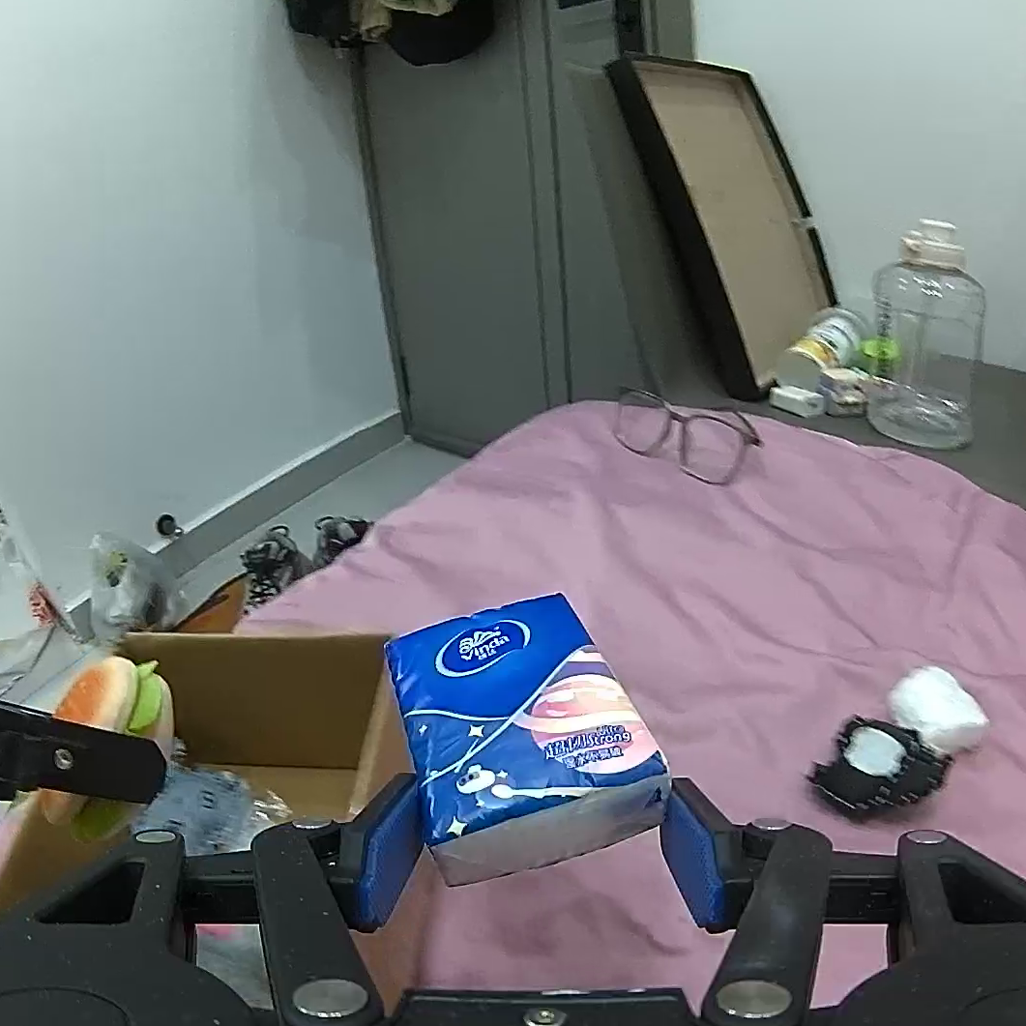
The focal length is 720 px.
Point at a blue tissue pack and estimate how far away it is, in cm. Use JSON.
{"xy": [536, 757], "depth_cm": 13.3}
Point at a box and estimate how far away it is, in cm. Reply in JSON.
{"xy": [300, 714], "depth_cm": 33.3}
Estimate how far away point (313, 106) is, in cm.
116.2
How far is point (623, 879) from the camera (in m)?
0.302
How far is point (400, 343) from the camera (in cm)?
159.6
